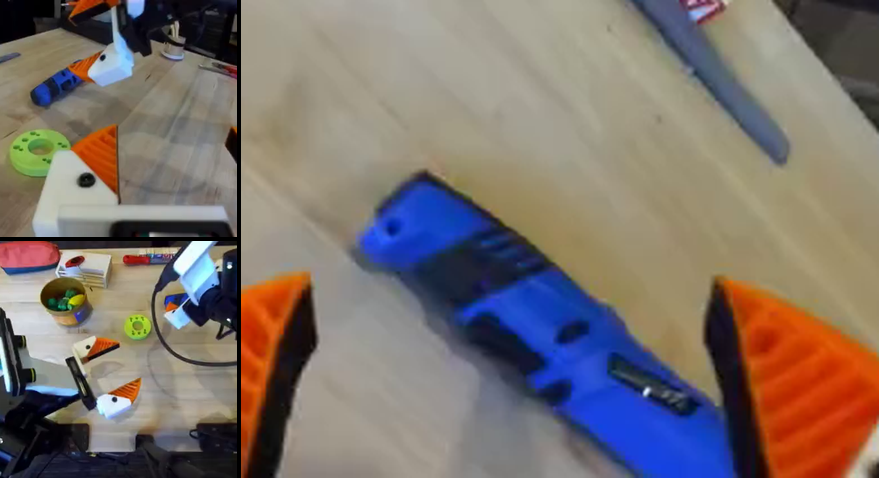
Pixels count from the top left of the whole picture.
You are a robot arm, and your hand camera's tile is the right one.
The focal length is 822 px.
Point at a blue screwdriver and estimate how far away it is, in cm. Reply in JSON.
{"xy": [545, 344], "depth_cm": 32.6}
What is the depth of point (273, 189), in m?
0.319
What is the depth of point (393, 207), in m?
0.319
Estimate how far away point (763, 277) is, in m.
0.451
